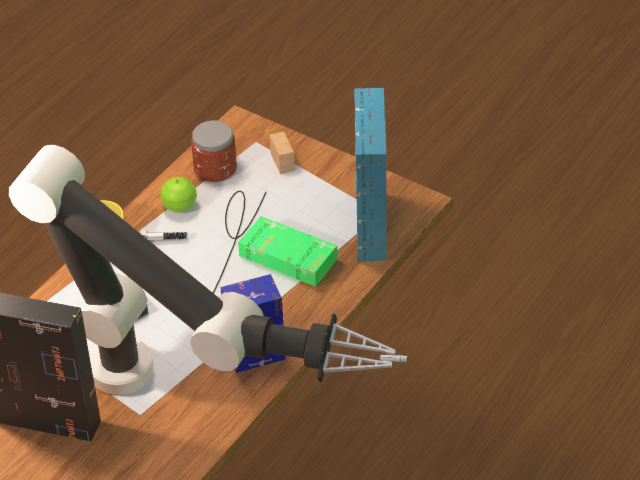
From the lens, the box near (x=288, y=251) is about 3.47 m away.
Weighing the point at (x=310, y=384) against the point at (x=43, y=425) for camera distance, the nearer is the point at (x=43, y=425).
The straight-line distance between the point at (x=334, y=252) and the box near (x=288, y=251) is 0.09 m.
